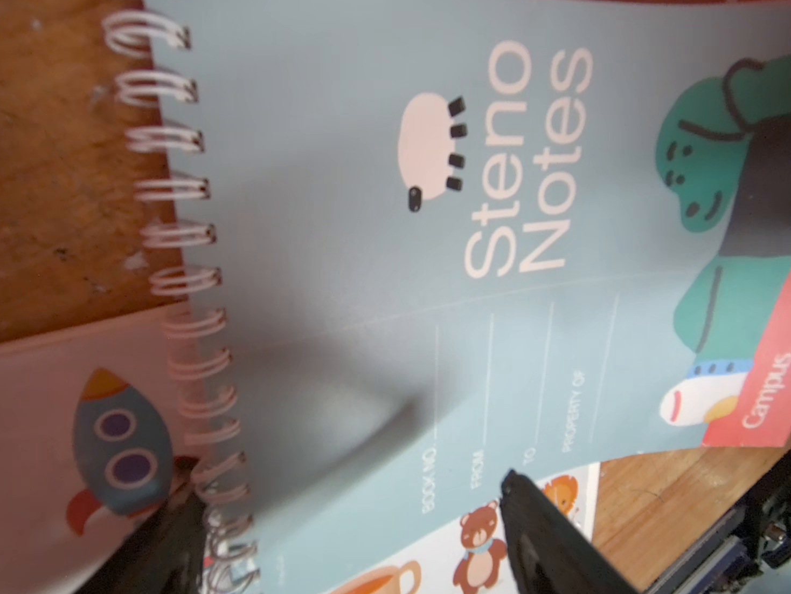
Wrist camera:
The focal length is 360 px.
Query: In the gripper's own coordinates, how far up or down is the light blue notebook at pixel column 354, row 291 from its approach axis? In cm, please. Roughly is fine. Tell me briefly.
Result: The gripper should go 5 cm up.
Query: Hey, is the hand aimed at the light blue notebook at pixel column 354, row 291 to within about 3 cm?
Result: No
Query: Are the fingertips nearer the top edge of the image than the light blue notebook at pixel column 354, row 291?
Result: No.
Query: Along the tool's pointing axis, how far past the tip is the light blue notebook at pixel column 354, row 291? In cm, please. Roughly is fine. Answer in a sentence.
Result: In the pointing direction, the distance still to close between the jaws and the light blue notebook at pixel column 354, row 291 is 2 cm.
